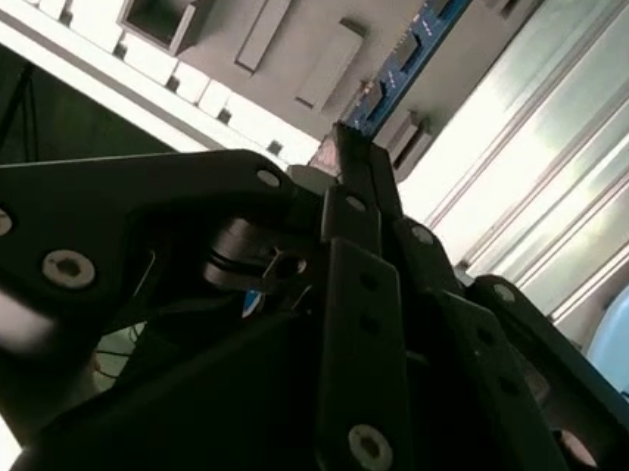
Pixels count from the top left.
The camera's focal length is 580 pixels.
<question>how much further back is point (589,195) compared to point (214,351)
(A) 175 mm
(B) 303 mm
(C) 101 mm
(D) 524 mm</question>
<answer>B</answer>
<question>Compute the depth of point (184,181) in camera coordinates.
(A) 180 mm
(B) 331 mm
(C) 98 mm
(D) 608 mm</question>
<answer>C</answer>
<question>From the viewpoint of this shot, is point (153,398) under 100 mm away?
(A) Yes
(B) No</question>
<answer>A</answer>
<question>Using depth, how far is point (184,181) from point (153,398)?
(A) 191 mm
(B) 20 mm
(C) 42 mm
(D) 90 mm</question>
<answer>C</answer>
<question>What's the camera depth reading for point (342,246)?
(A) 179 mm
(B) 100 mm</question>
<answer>B</answer>
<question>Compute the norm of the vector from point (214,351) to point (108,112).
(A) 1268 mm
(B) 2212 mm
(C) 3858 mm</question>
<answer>A</answer>
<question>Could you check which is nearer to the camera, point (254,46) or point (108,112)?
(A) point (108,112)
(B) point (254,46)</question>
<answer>B</answer>
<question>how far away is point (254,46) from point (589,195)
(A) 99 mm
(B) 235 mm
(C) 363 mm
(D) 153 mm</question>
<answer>B</answer>
